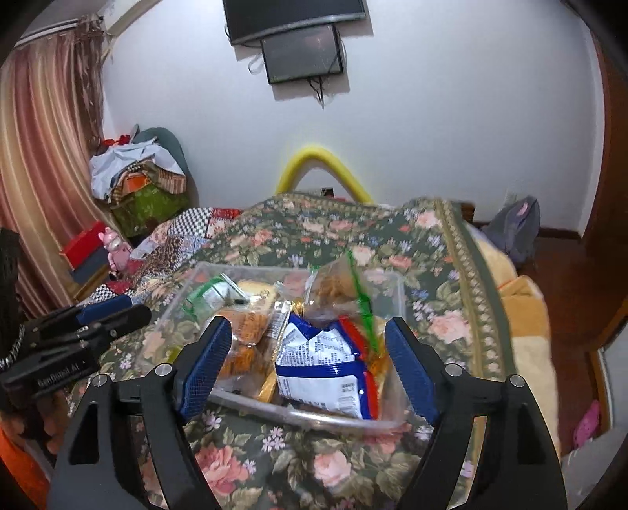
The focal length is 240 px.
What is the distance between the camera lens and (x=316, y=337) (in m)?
0.18

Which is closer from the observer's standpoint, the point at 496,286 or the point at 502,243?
the point at 496,286

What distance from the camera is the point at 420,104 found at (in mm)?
966

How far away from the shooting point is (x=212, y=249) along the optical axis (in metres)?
0.52

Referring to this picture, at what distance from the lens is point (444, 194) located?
1241mm

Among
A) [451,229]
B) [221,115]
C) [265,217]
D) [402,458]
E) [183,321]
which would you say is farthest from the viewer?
[221,115]

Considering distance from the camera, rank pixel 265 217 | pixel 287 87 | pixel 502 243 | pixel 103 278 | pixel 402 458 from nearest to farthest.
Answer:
pixel 402 458 → pixel 265 217 → pixel 103 278 → pixel 502 243 → pixel 287 87

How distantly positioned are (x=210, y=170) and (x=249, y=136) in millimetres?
399

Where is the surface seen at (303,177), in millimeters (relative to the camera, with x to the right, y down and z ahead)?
(-19, -499, 1397)

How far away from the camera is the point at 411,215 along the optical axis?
484mm

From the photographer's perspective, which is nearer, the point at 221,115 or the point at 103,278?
the point at 103,278

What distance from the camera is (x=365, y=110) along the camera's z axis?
1.07 meters

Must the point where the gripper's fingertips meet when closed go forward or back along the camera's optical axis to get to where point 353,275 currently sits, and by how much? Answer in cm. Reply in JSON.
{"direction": "forward", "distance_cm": 3.9}

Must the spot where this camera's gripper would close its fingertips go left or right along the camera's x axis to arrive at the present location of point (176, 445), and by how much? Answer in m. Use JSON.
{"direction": "left", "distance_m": 0.036}

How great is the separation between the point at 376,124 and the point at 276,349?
4.147ft

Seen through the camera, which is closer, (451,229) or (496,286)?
(496,286)

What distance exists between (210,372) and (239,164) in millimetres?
1545

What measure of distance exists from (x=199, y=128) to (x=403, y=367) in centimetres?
169.4

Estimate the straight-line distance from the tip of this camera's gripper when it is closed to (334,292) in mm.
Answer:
62

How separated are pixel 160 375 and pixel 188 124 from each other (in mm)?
1721

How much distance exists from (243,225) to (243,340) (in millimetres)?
408

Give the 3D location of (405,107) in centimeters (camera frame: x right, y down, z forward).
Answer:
(51.1, -79.3, 100.3)

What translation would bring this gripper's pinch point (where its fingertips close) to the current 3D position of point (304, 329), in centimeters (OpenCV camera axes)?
(-0.3, 2.2, 7.1)

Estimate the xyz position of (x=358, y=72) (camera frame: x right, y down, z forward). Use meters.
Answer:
(0.262, -0.958, 0.943)

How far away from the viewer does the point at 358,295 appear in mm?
171

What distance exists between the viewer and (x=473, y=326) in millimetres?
241

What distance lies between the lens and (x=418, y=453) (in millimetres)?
150
